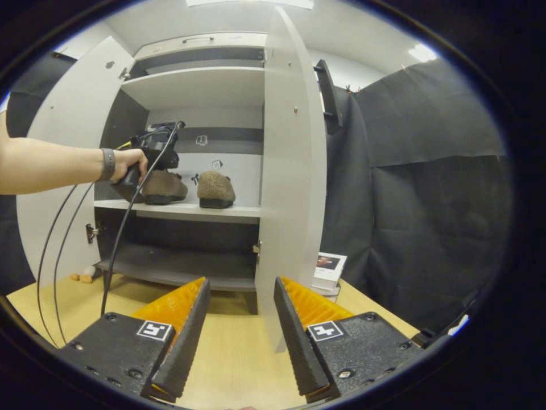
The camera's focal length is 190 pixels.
[INFO] farther from lens, the surface at [206, 156] or the surface at [257, 267]: The surface at [206, 156].
[INFO] camera range to the white-and-grey shoe cabinet seen at [194, 85]: 44.1 centimeters.
[INFO] nearer the camera, the surface at [235, 235] or the surface at [303, 187]: The surface at [303, 187].
[INFO] the surface at [152, 122]-the surface at [107, 214] closer to camera: The surface at [107, 214].
